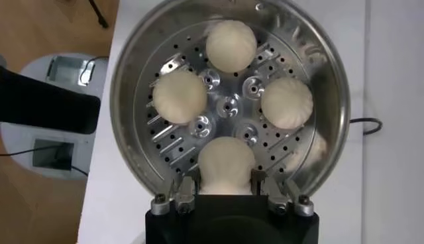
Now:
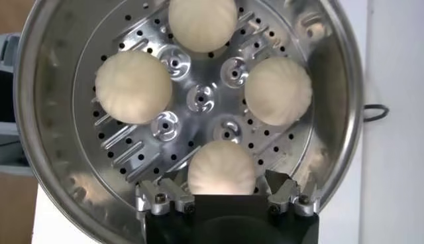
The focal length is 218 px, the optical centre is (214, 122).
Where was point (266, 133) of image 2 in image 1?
[277, 135]
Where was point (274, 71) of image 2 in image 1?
[284, 87]
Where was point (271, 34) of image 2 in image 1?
[282, 60]
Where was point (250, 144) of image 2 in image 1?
[265, 143]
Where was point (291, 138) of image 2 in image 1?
[297, 140]
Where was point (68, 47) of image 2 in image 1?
[135, 67]
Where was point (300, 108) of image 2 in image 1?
[303, 116]
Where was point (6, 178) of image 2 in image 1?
[36, 179]
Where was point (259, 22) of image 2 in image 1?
[272, 51]
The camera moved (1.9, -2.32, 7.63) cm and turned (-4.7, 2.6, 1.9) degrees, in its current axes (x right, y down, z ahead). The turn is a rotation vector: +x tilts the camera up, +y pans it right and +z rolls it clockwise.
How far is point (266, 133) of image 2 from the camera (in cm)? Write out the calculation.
In image 1: (277, 135)
Lens distortion: small
Corrected for the turn = (277, 135) rotated by (4.7, -2.6, -1.9) degrees = (266, 115)
Parallax in y = 115 - 133 = -18 px
Pixels from centre = 115 - 122 = -7 px
Depth = (focal length · move down - pixels from centre · move ahead) / parallax = (218 · (-2.32) - (-7) · 7.63) / (-18) = (-505.76 - (-53.41)) / (-18) = -452.35 / (-18) = 25.1 cm
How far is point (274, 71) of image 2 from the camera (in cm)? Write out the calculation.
In image 1: (284, 87)
Lens distortion: small
Corrected for the turn = (284, 87) rotated by (4.7, -2.6, -1.9) degrees = (273, 67)
Parallax in y = 67 - 71 = -4 px, too small to triangulate
Estimated depth ≈ 22.0 cm
